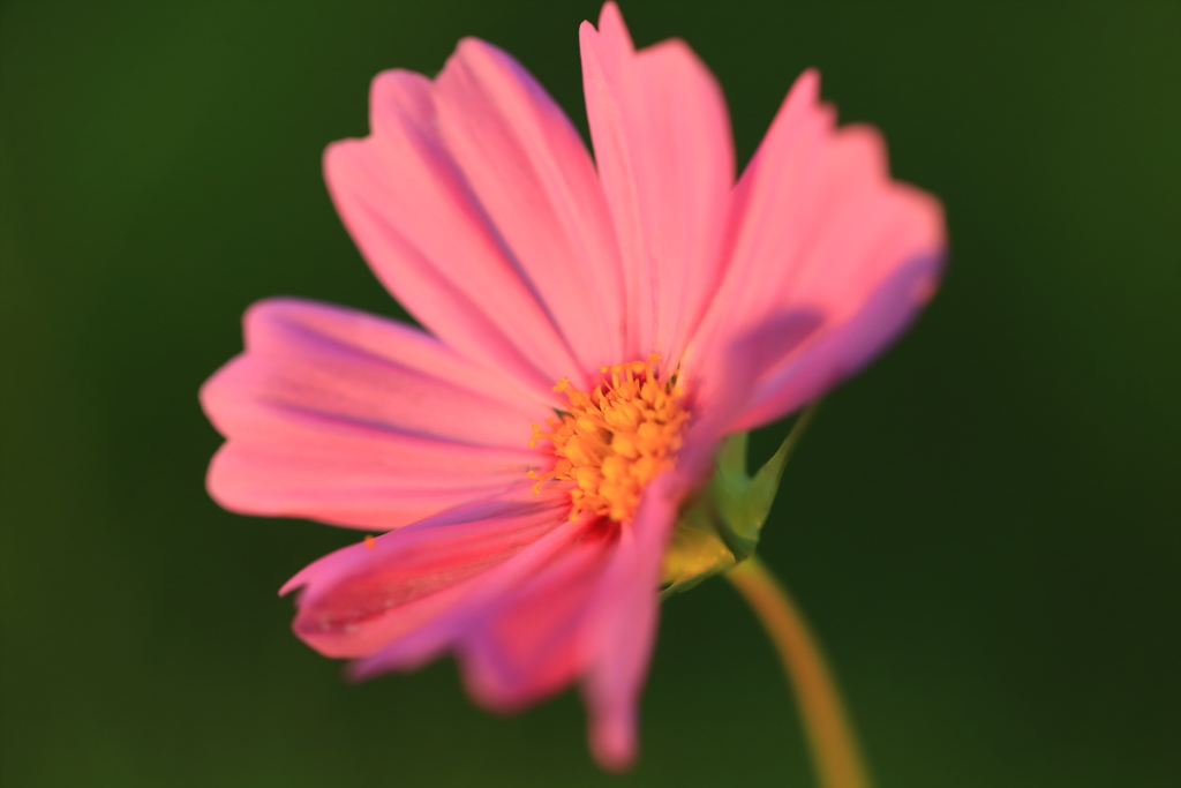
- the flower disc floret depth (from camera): 132 mm
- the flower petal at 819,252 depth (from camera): 101 mm
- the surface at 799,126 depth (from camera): 103 mm
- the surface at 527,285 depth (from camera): 140 mm
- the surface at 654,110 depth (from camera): 113 mm
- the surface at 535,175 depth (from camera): 133 mm
